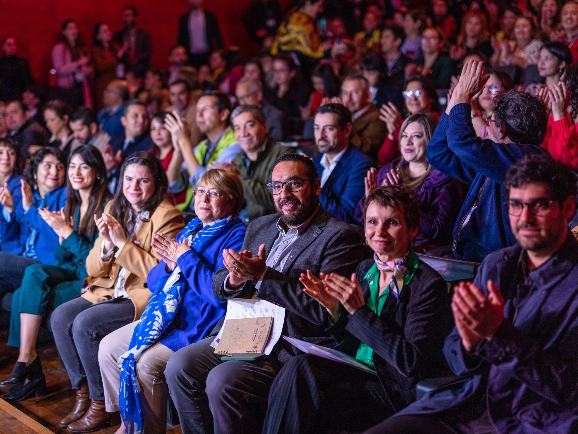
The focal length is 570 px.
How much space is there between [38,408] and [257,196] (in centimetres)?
158

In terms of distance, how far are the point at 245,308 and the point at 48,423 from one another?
4.05 ft

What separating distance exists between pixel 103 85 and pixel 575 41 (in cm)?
533

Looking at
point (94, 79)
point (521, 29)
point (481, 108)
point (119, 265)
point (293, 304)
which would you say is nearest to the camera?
point (293, 304)

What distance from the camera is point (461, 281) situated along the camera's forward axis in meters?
1.86

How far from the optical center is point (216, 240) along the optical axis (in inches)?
99.0

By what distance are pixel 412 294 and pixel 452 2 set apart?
619cm

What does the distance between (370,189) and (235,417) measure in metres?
1.28

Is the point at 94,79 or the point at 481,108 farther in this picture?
the point at 94,79

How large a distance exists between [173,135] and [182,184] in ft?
1.20

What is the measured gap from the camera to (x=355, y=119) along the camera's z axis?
3887 mm

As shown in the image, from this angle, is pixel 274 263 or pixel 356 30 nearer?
pixel 274 263

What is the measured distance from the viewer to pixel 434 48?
5103 mm

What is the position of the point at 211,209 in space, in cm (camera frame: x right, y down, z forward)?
(-34, -3, 253)

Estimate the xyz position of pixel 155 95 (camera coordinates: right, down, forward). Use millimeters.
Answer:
(-1434, -1296, 6100)

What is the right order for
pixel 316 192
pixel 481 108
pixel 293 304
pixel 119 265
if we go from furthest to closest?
pixel 481 108
pixel 119 265
pixel 316 192
pixel 293 304

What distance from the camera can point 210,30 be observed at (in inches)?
301

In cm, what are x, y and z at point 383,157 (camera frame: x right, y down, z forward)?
(59, -37, 359)

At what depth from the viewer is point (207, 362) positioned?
2.18 meters

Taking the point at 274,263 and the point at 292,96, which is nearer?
the point at 274,263

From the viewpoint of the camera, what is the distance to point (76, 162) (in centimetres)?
325

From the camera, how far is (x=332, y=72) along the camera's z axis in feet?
17.2

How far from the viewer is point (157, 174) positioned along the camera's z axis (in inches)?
116
